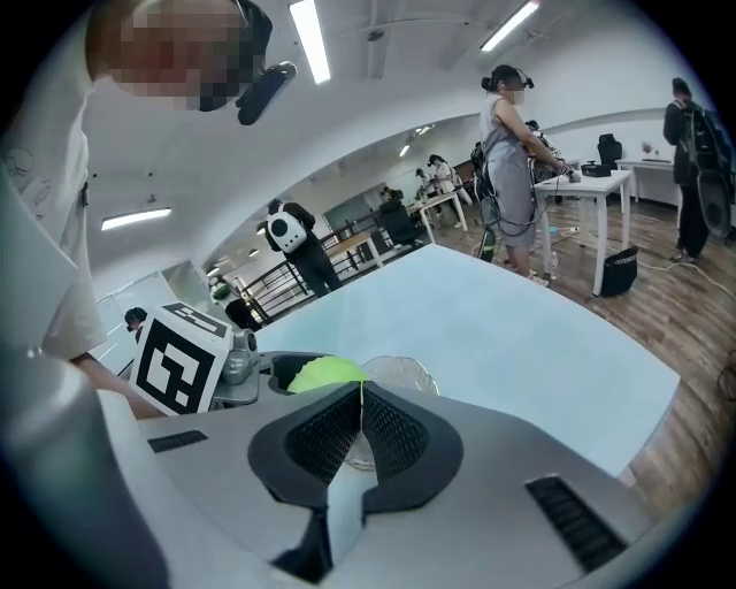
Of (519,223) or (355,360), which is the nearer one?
(355,360)

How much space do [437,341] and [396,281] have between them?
30.1cm

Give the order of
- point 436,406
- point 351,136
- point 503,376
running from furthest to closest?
point 351,136
point 503,376
point 436,406

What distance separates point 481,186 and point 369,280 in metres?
1.084

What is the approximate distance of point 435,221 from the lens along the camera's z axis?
3.678 meters

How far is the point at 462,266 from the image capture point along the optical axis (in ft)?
1.423

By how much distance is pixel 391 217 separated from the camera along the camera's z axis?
2.616 m

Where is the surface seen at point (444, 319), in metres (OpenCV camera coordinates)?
(0.148, 0.048, 0.311)

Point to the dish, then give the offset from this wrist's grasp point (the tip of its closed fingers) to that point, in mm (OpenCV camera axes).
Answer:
[401, 375], offset (56, 58, 115)

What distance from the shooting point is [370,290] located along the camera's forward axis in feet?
1.893

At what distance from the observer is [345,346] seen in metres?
0.381

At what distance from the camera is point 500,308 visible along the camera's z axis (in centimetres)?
25.7

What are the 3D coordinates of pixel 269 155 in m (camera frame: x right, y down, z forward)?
(-1.604, -2.299, 2.213)

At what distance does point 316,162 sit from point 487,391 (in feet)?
10.886

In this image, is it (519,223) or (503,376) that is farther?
(519,223)

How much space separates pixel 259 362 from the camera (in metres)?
0.155

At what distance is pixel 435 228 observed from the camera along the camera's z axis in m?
3.694

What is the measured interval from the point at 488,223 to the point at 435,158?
2667 millimetres

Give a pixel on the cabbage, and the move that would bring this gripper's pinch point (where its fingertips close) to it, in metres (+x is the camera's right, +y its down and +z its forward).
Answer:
(322, 373), offset (-0.037, 0.027, 0.057)
